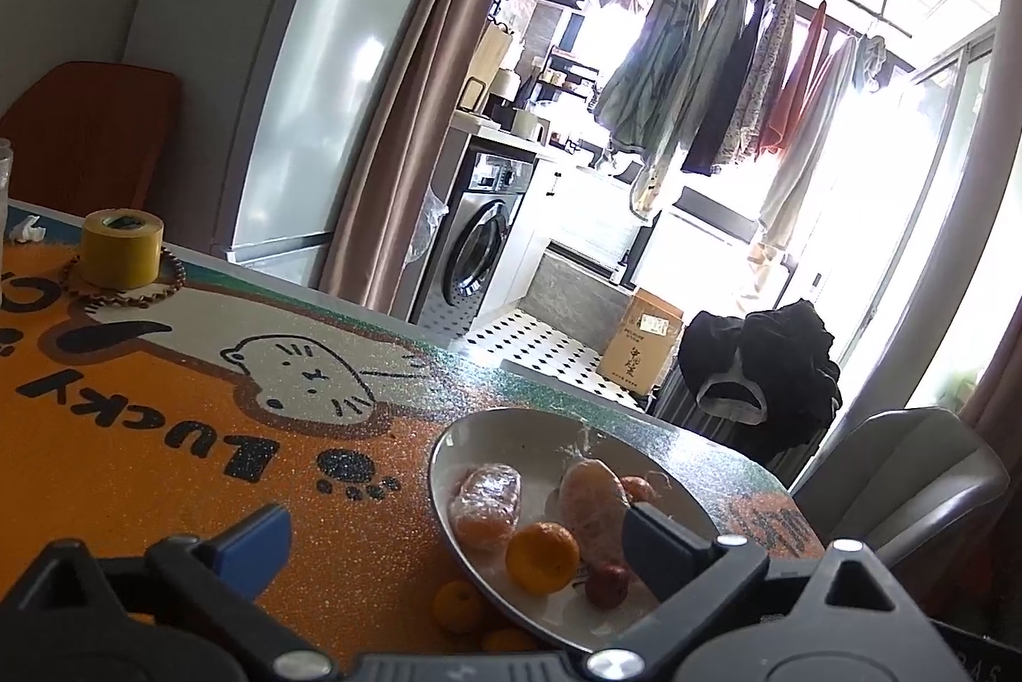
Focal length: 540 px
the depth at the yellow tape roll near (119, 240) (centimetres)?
37.2
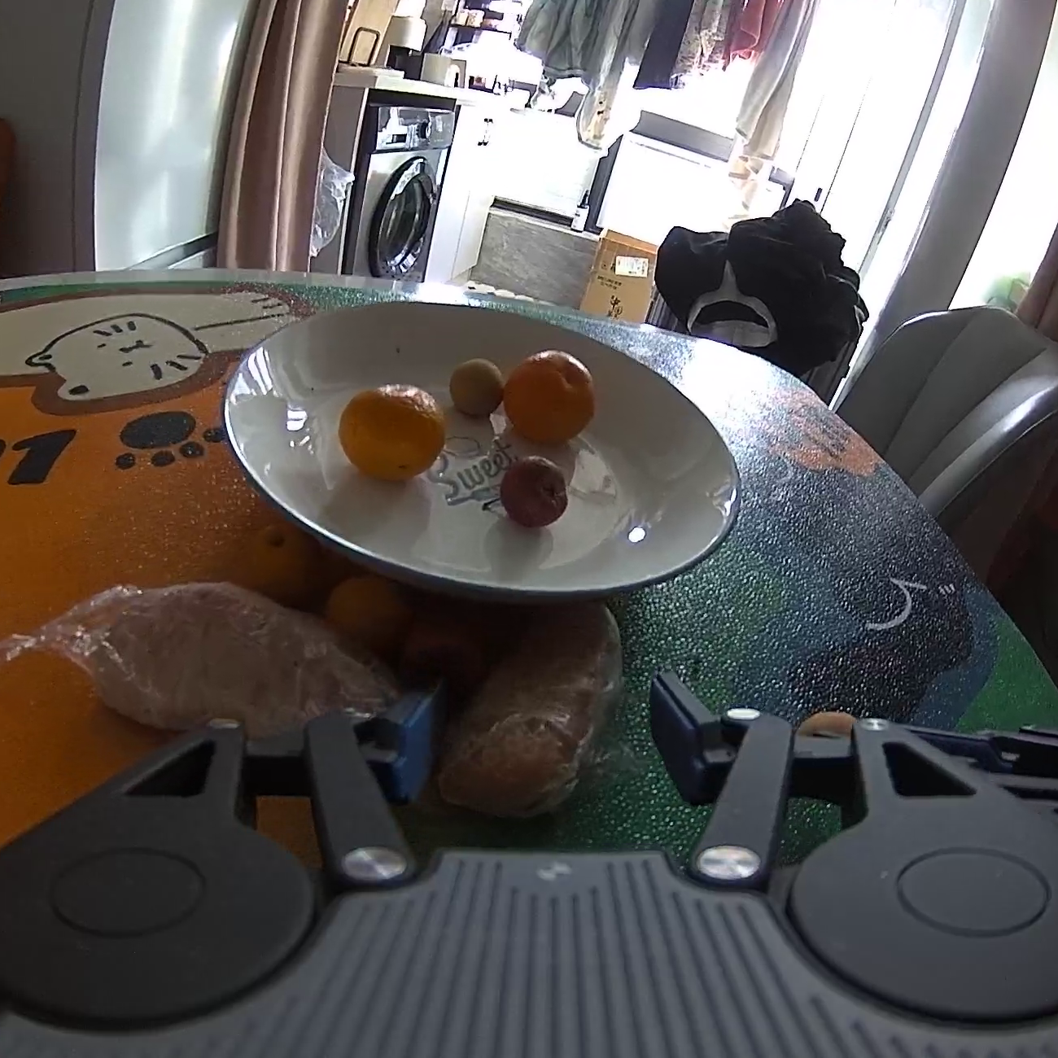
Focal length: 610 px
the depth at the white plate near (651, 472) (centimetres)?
26.2
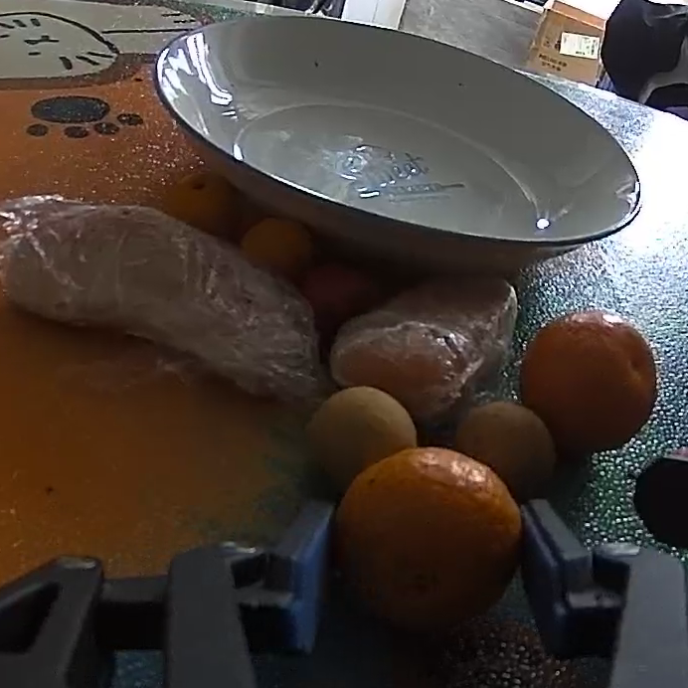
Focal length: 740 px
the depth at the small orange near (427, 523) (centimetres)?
13.0
